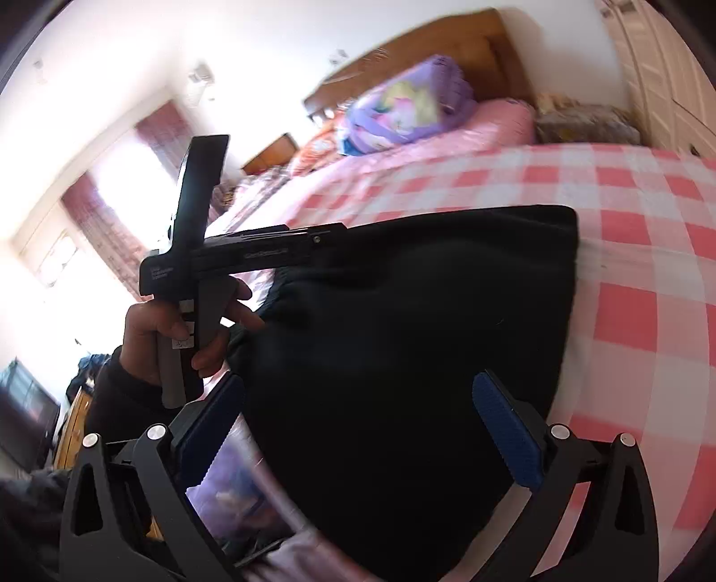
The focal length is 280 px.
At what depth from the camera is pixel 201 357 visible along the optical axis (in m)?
0.199

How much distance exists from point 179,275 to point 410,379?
16.2 centimetres

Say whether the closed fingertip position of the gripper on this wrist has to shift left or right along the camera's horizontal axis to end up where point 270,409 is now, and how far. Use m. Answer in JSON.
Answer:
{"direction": "left", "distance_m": 0.063}

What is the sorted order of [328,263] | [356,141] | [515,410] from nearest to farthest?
[515,410] → [328,263] → [356,141]

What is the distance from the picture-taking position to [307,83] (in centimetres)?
182.8

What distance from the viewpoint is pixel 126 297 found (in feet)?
9.632

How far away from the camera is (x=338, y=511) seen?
0.361 ft

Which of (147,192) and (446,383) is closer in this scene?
(446,383)

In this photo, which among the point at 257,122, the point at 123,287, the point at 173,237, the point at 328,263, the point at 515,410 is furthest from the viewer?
the point at 123,287

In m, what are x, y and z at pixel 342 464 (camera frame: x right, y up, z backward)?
(-0.009, -0.086, -0.125)

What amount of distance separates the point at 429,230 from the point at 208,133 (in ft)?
14.385

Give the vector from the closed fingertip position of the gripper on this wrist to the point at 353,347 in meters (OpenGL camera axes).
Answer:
(-0.005, 0.004, -0.055)

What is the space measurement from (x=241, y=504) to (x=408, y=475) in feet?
1.174

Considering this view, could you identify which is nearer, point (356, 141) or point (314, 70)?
point (356, 141)

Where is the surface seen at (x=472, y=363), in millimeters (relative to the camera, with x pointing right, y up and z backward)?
(60, -35, -136)

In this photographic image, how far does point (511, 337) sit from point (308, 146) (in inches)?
73.16

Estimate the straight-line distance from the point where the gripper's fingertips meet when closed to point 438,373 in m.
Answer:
0.043

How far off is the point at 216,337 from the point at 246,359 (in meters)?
0.035

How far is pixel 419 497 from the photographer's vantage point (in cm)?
10.2

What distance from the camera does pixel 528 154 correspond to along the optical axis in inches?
13.31

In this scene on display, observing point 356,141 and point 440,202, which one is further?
point 356,141

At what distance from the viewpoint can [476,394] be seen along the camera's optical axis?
0.335ft

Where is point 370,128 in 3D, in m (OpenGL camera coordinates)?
(0.049, 0.811, -1.146)

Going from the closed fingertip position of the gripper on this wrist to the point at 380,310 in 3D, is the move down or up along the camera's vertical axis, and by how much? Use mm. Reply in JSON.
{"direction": "up", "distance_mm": 27}

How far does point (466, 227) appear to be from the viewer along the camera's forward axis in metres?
0.212

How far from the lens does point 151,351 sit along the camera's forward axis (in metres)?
0.176

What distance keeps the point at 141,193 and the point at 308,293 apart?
4358mm
